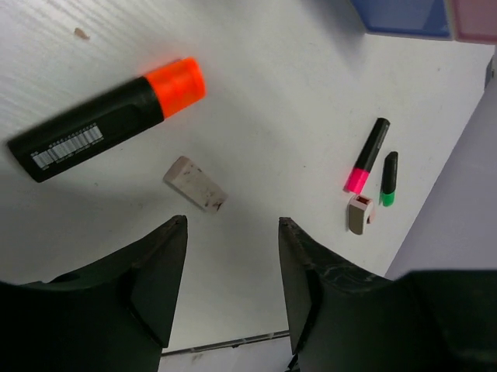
Which direction, left or right, aligns the end effector with the orange-capped highlighter seen at 119,114? Tell me briefly.
=> My answer: left.
hand lined up w/ the grey-white eraser to within 2 cm? Reply YES or NO.
=> NO
What is the fingertip distance to the pink-capped highlighter seen at 359,174, in cm? Tell me briefly.
=> roughly 30.3 cm
Project the fingertip-to-orange-capped highlighter seen at 119,114 vector onto the approach axis: how long is it, in cm? Tell me briefly.
=> 4.8 cm.
How far is the grey-white eraser from where the picture was taken, in cm? Tell me briefly.
=> It's 21.1 cm away.
